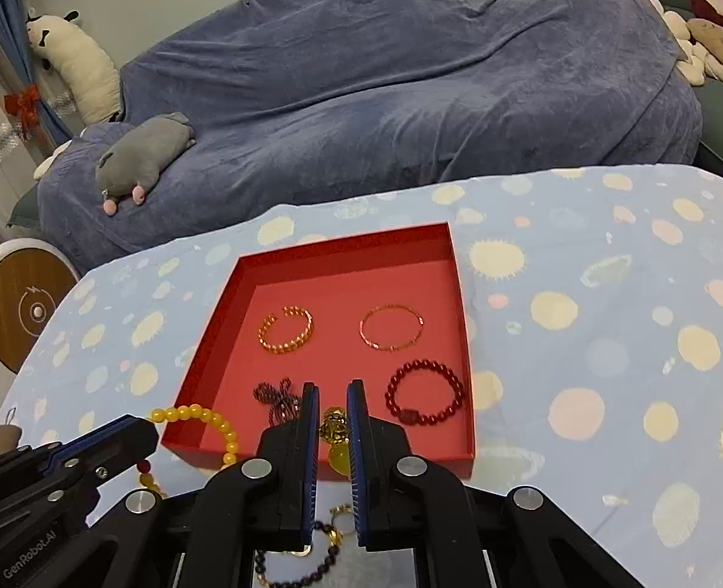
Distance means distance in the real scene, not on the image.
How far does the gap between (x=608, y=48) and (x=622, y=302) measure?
3.536 feet

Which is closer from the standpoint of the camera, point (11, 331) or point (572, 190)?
point (572, 190)

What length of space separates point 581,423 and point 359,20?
133.5cm

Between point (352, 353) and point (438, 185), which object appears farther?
point (438, 185)

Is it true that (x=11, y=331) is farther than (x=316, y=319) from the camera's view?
Yes

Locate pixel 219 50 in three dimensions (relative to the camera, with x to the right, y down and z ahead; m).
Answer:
(-0.533, -0.963, 1.171)

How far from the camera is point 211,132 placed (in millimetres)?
1287

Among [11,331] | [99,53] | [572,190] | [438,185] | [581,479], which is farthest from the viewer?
[99,53]

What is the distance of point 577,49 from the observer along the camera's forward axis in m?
0.859

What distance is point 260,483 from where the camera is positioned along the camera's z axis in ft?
0.223

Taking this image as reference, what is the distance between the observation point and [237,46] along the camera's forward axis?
3.772 feet

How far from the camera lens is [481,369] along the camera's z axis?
0.301 m

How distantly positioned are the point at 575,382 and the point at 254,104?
4.453 ft

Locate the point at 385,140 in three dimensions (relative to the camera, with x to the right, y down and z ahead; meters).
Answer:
(0.064, -0.382, 0.883)

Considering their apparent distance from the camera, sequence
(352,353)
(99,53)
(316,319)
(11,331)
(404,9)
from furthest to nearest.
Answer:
(99,53) → (404,9) → (11,331) → (316,319) → (352,353)

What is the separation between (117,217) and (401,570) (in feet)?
4.123

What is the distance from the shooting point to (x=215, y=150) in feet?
3.654

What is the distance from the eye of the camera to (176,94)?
1.293 metres

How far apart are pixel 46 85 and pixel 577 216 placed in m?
2.298

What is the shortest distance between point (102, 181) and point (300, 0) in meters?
0.991

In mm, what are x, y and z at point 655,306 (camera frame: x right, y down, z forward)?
(291, 10, 286)

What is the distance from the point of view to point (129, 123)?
134.8cm

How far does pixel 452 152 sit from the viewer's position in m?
0.869
